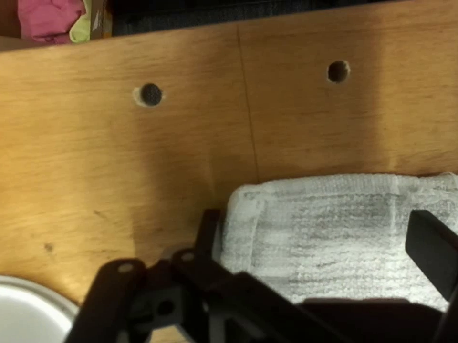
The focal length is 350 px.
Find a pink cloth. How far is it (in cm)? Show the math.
Pixel: (47, 15)
Edge pixels: (20, 21), (75, 21)
Size in pixels = 75 - 20 = 55 px
Actual size ~ 12.7 cm
Distance = focal length * actual size / size in pixels = 350 * 12.7 / 55 = 80.8 cm
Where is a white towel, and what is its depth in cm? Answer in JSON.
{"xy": [317, 227], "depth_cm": 16.5}
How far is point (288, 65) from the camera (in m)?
0.148
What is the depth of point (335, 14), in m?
0.144
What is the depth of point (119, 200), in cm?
15.5
